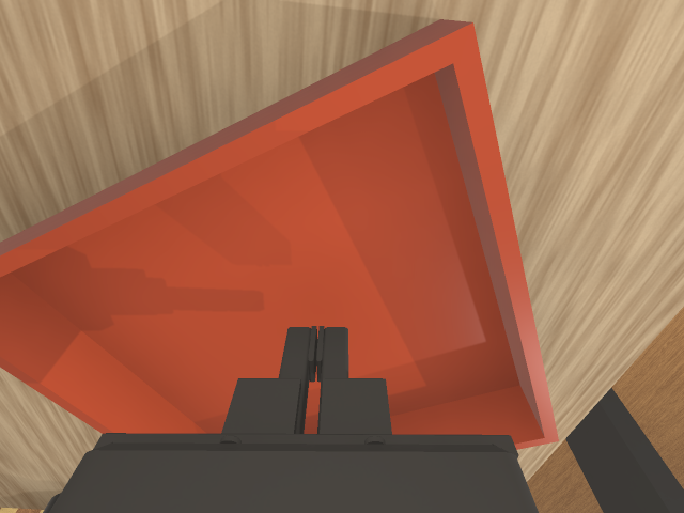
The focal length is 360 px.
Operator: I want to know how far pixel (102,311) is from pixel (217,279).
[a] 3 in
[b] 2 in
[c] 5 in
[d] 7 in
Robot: [b]
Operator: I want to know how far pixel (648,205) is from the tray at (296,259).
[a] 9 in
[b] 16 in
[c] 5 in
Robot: [c]
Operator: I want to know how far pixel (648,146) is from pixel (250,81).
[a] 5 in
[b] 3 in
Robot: [a]
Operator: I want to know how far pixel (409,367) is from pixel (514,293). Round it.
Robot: 3 in
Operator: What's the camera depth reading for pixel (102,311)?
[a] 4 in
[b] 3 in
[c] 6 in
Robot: [c]
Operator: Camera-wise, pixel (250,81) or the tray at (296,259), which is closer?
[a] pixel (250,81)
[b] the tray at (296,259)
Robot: [a]
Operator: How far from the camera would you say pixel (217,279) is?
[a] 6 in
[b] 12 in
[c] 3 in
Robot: [a]
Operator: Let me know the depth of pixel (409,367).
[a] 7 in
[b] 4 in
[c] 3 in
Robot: [a]
